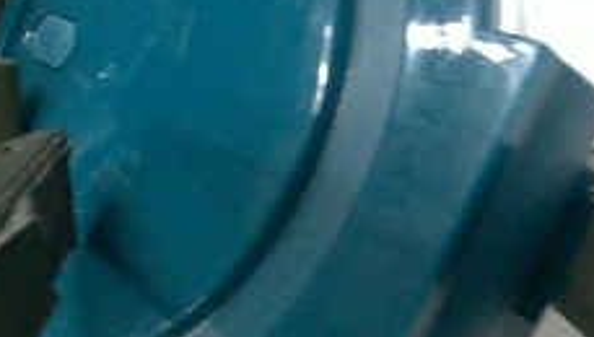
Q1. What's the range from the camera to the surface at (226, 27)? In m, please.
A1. 0.090 meters

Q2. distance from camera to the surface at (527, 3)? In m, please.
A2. 0.137 meters

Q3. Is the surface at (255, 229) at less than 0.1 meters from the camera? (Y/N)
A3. Y

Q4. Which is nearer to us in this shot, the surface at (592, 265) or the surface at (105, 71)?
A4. The surface at (592, 265)

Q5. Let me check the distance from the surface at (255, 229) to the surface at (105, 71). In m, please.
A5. 0.060 meters

